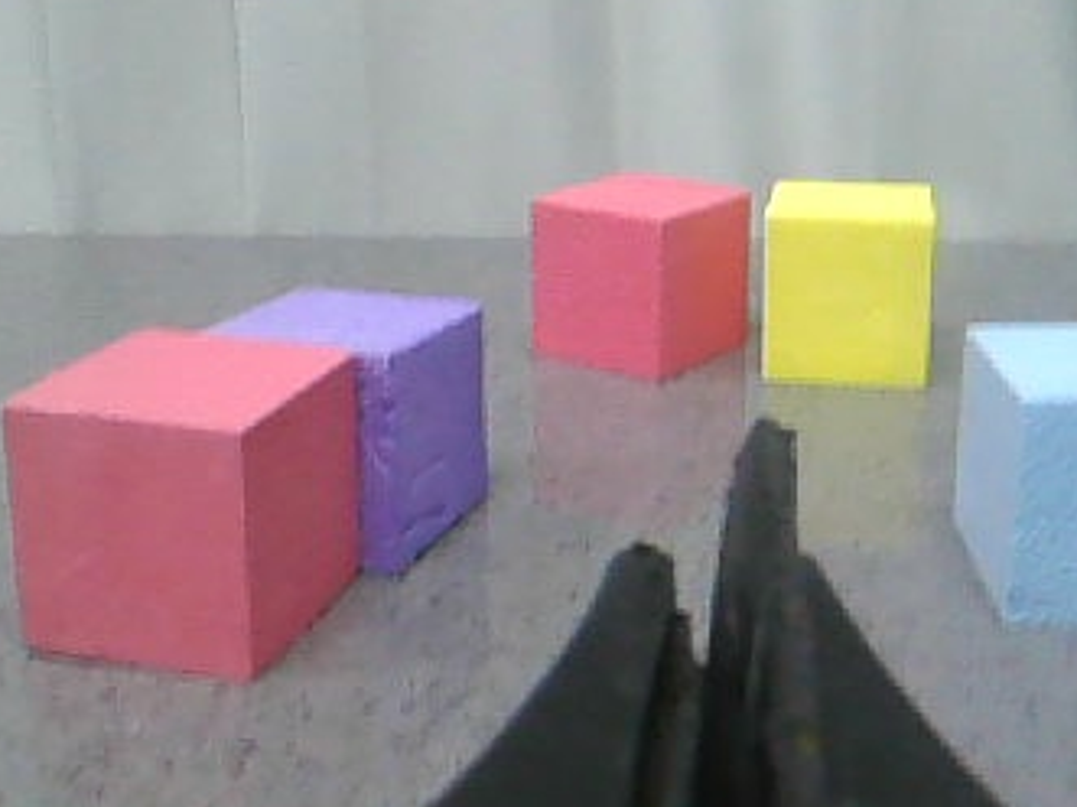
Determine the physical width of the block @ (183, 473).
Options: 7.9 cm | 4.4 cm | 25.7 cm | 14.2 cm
7.9 cm
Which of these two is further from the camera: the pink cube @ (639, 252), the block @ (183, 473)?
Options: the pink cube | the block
the pink cube
